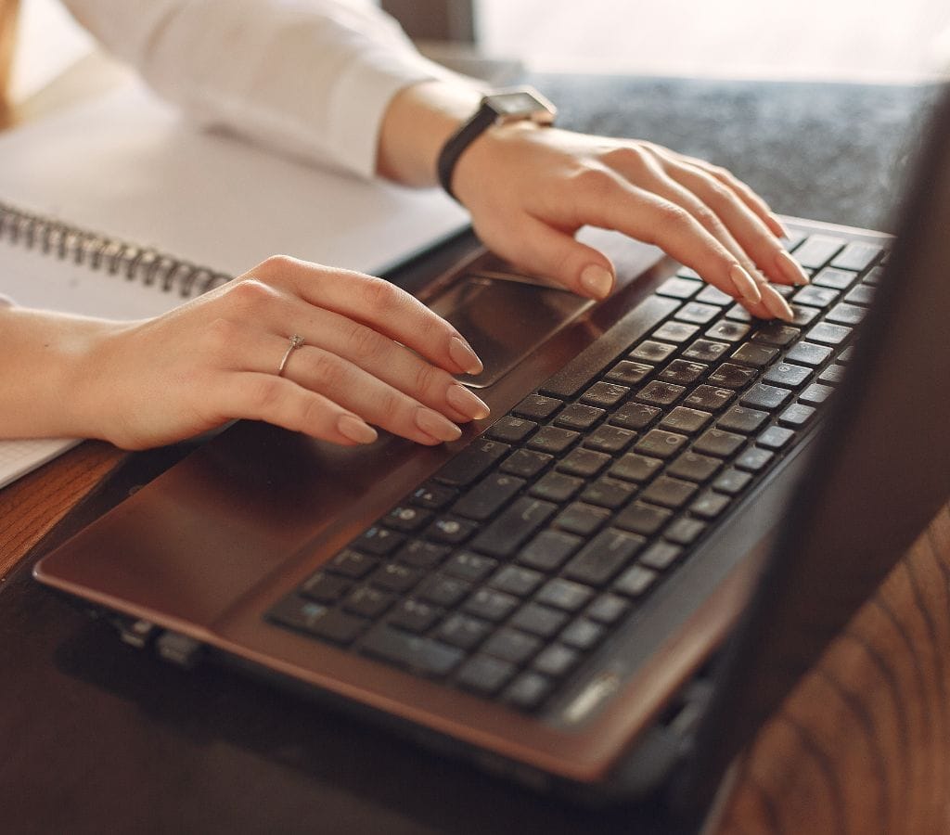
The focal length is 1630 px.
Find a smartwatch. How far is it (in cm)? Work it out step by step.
Position in the image: (489, 118)
Opposite edges: (437, 163), (538, 92)
Span in the image = √((538 − 437)² + (163 − 92)²) = 123 px
Physical span ≈ 6.1 cm
Distance from the camera = focal length × physical span ÷ span in the image = 1630 × 6.1 ÷ 123 = 80.8 cm
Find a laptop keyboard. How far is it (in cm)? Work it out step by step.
Position in the image: (590, 491)
Opposite edges: (357, 652), (879, 273)
Span in the image = √((879 − 357)² + (652 − 273)²) = 645 px
Physical span ≈ 22.0 cm
Distance from the camera = focal length × physical span ÷ span in the image = 1630 × 22.0 ÷ 645 = 55.6 cm
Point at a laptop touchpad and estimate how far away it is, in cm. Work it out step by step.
Position in the image: (505, 320)
Opposite edges: (432, 309), (592, 305)
Span in the image = √((592 − 432)² + (309 − 305)²) = 160 px
Physical span ≈ 6.9 cm
Distance from the camera = focal length × physical span ÷ span in the image = 1630 × 6.9 ÷ 160 = 70.3 cm
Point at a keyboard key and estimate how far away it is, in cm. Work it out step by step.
Position in the image: (513, 526)
Opposite edges: (477, 550), (557, 474)
Span in the image = √((557 − 477)² + (550 − 474)²) = 110 px
Physical span ≈ 3.7 cm
Distance from the camera = focal length × physical span ÷ span in the image = 1630 × 3.7 ÷ 110 = 54.8 cm
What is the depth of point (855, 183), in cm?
83.2
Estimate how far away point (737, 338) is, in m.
0.645
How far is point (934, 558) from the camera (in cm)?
56.0
